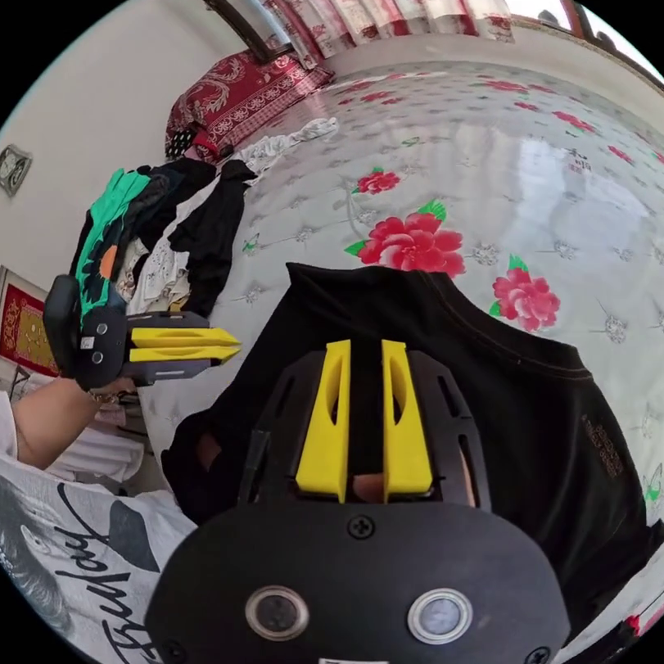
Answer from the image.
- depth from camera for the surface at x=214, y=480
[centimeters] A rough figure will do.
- Around 27 centimeters
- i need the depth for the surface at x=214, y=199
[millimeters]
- Around 559 millimeters
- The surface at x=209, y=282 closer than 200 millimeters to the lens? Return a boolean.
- False
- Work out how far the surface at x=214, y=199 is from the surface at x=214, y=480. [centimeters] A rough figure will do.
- Around 68 centimeters
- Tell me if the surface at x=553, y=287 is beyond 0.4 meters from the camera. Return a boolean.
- False
